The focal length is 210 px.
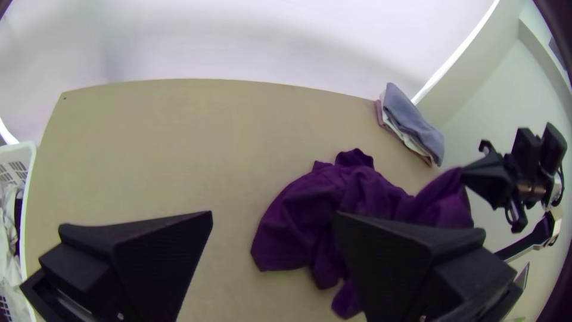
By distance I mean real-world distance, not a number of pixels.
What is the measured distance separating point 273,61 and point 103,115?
0.453 metres

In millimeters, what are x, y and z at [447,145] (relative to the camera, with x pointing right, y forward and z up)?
(1699, 1435, 190)

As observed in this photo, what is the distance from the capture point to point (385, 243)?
61mm

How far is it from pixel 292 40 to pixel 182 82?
30.9cm

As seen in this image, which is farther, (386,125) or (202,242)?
(386,125)

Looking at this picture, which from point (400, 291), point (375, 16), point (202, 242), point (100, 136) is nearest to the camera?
point (400, 291)

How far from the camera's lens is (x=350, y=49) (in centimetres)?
55.1

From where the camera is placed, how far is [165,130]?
32.5 centimetres

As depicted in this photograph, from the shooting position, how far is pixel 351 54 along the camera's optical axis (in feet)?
1.876

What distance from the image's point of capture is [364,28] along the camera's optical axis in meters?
0.483

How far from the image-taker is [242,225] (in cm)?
29.0

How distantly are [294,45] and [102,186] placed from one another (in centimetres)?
55.2

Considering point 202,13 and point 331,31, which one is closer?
point 202,13

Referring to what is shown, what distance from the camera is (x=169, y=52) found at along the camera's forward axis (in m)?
0.398

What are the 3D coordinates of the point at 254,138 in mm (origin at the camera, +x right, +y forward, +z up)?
(-33, 382, 50)

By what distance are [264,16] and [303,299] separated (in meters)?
0.575

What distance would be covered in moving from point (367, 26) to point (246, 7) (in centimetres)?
37.7

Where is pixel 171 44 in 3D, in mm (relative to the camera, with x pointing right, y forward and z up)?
(-236, 382, 284)

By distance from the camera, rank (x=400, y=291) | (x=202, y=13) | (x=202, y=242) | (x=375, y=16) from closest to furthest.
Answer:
(x=400, y=291) < (x=202, y=242) < (x=202, y=13) < (x=375, y=16)

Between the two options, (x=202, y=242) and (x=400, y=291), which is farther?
(x=202, y=242)

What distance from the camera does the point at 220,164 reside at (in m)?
0.330

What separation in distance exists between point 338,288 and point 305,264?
0.274 feet

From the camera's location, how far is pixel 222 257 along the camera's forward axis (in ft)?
0.838
